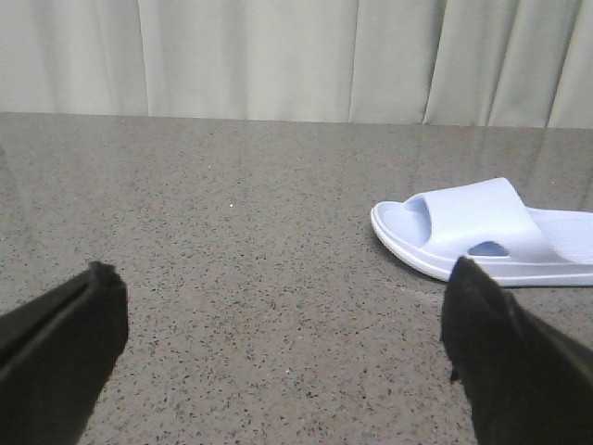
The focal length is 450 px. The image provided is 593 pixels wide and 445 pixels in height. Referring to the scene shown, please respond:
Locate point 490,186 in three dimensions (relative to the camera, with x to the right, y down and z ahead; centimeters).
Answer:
(17.0, -1.3, 40.1)

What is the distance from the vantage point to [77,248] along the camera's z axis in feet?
1.33

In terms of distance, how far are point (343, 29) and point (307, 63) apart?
0.07 m

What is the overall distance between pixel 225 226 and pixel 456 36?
44.5 centimetres

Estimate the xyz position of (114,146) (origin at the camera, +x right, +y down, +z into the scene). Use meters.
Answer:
(-0.247, -0.074, 0.618)

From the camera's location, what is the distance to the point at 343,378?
0.29 m

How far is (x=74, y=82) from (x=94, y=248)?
0.40 metres

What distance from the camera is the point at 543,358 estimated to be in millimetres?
72

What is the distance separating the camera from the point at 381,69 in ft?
2.24

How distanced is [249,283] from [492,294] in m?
0.30

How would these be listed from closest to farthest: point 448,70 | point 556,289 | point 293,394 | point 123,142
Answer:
point 293,394 < point 556,289 < point 123,142 < point 448,70

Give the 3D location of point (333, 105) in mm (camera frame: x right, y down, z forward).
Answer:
(56, -152, 716)

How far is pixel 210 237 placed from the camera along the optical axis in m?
0.43

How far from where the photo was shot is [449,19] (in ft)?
2.10

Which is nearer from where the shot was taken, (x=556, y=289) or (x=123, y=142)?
(x=556, y=289)

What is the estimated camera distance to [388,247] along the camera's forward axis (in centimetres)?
39.2

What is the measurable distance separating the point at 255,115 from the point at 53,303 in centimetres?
67.3

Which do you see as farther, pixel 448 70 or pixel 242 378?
pixel 448 70

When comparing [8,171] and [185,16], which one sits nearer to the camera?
[8,171]

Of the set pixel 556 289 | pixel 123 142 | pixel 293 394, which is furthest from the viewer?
pixel 123 142

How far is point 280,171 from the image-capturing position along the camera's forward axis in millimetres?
563

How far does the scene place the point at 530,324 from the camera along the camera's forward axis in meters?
0.08

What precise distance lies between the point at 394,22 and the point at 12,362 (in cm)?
67.4
